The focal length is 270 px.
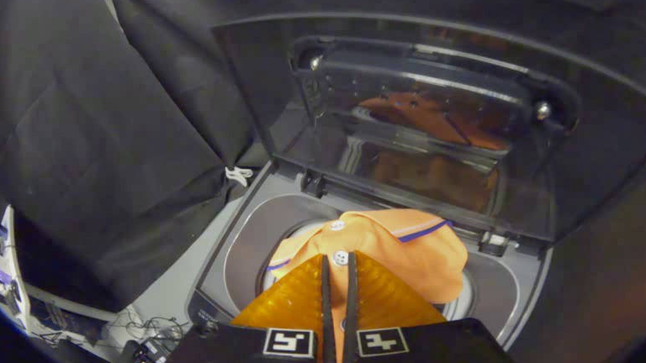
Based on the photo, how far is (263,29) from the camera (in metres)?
0.17

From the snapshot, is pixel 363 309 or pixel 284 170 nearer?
pixel 363 309

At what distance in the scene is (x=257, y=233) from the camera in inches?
13.62

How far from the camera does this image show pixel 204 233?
4.140 feet

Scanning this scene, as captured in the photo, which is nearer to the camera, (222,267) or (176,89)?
(222,267)

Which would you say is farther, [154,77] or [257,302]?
[154,77]

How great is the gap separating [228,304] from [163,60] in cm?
78.4

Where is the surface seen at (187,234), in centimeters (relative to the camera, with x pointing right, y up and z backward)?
(-69.3, -32.8, -124.0)

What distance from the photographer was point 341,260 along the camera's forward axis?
13.5cm

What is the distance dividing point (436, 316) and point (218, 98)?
3.062 ft

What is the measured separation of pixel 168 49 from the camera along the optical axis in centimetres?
62.0

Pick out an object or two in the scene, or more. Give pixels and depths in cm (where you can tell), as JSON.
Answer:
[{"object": "washer", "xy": [217, 279], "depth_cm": 30.0}, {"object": "shirt", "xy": [398, 245]}]

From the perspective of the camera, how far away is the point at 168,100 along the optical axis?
742mm

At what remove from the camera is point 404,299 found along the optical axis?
0.10m

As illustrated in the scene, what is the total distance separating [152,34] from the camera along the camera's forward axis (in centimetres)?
54.8

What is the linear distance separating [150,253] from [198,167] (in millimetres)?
615

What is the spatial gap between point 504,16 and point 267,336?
0.52 meters

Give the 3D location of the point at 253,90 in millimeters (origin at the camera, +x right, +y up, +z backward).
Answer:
(-68, 97, -238)
